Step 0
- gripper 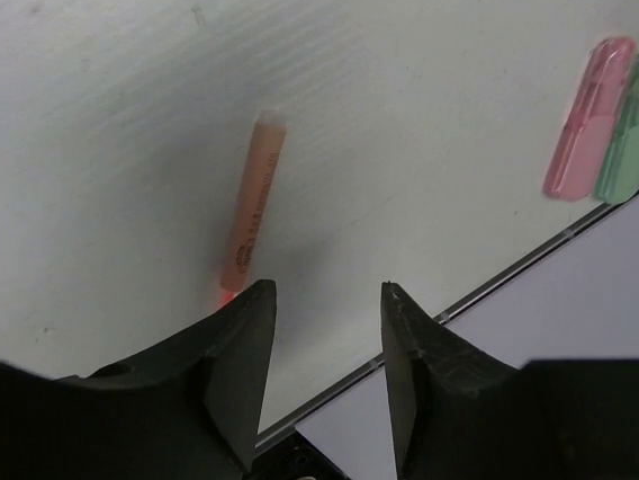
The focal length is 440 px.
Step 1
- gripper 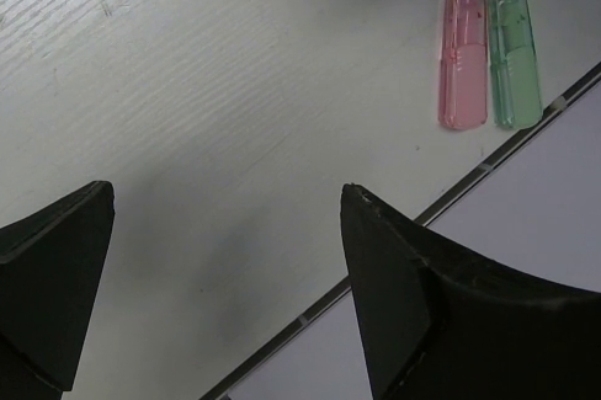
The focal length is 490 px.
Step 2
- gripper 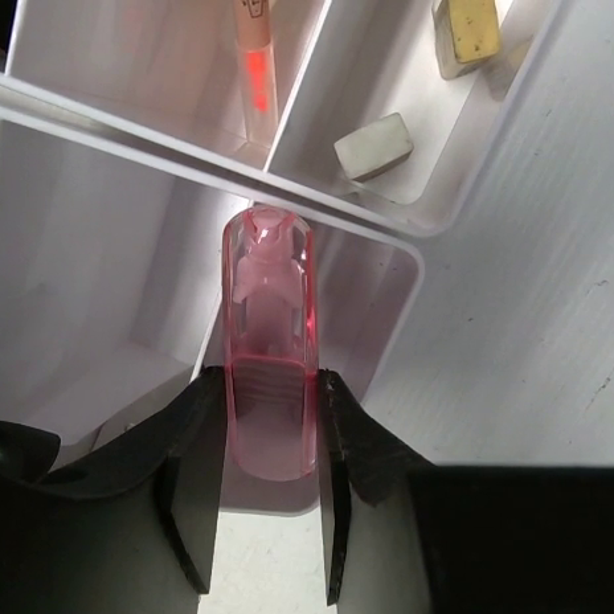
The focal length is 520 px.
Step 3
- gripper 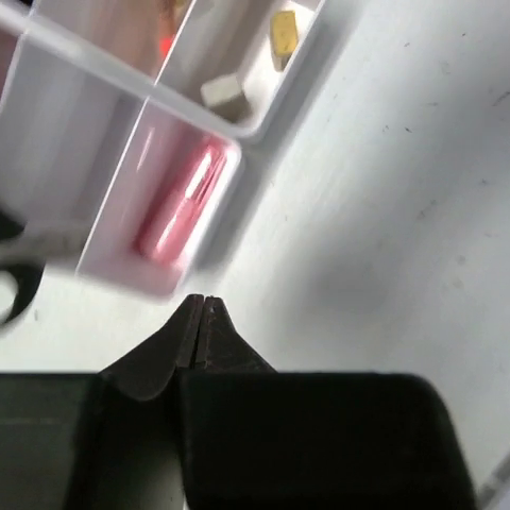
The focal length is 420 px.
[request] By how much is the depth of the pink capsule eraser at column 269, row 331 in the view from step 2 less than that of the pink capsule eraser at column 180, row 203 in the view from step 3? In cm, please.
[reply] 14.3 centimetres
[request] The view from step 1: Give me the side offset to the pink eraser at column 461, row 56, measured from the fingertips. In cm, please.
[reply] right 12.9 centimetres
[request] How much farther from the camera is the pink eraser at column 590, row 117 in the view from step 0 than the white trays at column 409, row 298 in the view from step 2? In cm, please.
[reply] 8.4 centimetres
